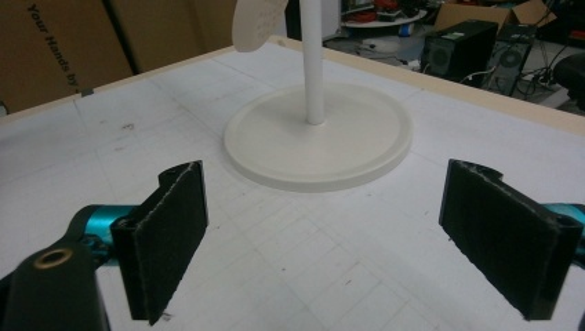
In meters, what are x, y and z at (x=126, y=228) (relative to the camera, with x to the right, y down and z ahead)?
(-0.036, 0.013, 0.065)

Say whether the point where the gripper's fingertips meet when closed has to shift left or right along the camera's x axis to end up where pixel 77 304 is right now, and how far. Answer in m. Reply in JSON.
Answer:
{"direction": "left", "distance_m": 0.042}

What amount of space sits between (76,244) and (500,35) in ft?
6.319

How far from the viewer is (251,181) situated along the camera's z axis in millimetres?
283

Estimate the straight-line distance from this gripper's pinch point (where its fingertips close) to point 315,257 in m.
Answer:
0.112

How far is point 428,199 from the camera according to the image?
0.785ft

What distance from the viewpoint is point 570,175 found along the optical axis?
0.239 m

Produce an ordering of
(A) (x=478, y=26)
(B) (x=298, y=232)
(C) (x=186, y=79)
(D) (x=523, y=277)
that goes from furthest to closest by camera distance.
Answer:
(A) (x=478, y=26) → (C) (x=186, y=79) → (B) (x=298, y=232) → (D) (x=523, y=277)

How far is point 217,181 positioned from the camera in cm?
28.9

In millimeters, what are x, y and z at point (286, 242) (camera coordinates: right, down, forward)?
(-4, 56, 222)

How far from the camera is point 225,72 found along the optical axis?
0.533 m

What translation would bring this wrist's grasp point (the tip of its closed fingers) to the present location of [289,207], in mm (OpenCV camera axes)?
(-11, 26, 138)

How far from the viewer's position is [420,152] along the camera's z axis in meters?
0.292

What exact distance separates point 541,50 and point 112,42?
2.770 m

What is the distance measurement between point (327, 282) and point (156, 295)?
14.0cm

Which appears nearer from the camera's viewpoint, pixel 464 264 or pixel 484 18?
pixel 464 264

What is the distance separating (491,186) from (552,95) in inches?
73.45

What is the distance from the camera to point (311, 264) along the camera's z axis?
205mm

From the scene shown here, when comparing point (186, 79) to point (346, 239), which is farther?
point (186, 79)

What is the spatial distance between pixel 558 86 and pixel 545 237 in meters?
2.147

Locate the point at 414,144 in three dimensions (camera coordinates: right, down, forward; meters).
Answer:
(0.125, -0.022, 0.302)

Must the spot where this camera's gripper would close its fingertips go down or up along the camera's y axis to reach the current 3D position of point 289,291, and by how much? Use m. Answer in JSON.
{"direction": "down", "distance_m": 0.072}

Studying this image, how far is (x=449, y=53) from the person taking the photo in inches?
58.35

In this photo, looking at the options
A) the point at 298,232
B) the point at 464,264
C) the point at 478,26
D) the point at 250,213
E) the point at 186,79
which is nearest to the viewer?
the point at 464,264

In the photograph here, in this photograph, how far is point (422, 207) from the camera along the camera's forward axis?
0.763 ft

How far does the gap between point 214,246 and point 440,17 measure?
2770 millimetres

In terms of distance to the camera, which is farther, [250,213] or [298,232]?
[250,213]
